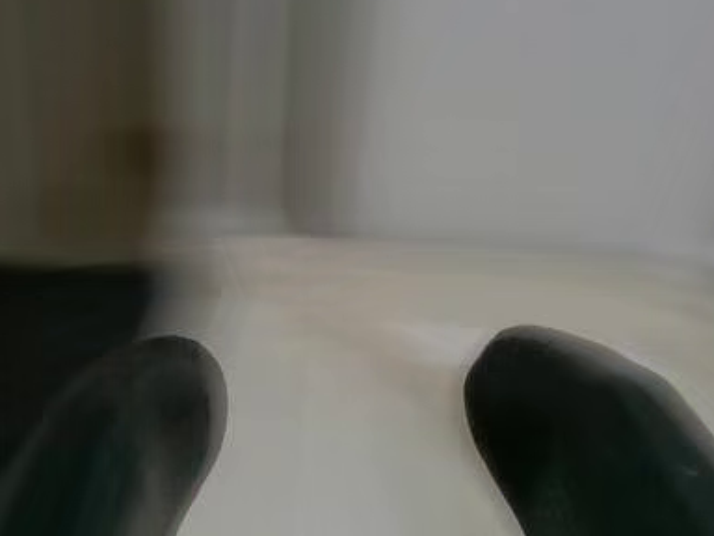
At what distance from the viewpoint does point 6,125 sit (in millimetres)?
809

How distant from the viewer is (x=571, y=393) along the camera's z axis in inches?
3.13

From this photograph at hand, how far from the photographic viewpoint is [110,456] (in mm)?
64

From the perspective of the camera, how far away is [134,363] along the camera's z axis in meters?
0.08

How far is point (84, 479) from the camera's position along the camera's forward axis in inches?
2.39

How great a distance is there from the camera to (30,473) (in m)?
0.06

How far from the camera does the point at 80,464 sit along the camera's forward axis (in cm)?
6.2

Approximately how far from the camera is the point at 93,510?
2.32 inches

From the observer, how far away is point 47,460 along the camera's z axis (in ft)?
0.21
